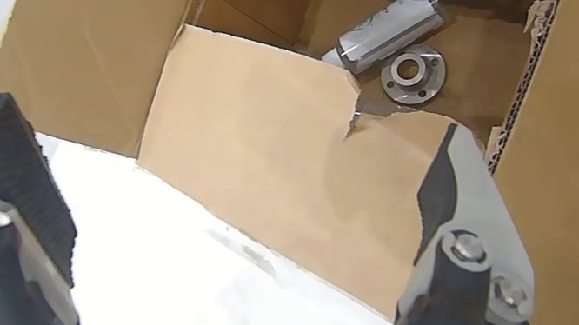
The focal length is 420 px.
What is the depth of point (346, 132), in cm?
23.9
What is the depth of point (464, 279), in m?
0.08
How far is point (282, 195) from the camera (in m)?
0.26
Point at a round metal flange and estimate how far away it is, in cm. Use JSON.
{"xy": [414, 76], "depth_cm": 37.2}
